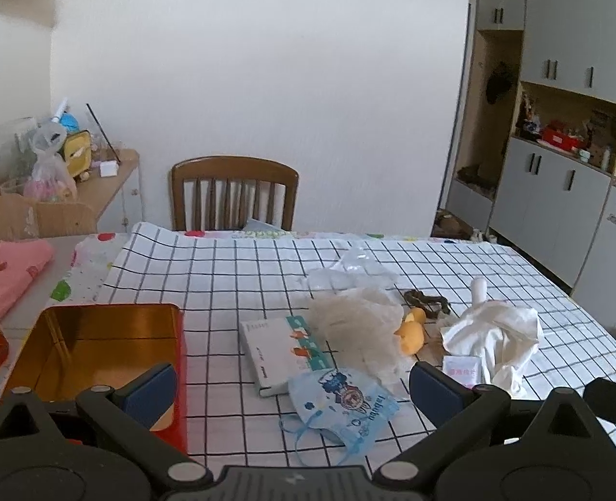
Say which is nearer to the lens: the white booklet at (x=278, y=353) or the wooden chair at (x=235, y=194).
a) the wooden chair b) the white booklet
b
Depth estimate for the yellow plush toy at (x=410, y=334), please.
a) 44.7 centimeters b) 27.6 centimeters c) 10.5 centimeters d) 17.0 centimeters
a
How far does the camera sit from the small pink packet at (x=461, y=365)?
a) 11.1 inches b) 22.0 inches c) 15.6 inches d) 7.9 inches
c
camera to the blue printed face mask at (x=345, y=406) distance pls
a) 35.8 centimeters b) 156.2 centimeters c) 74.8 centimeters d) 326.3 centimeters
a
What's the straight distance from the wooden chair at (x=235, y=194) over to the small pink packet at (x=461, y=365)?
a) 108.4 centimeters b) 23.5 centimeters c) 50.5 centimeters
a
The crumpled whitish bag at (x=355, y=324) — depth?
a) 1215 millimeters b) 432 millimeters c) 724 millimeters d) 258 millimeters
b
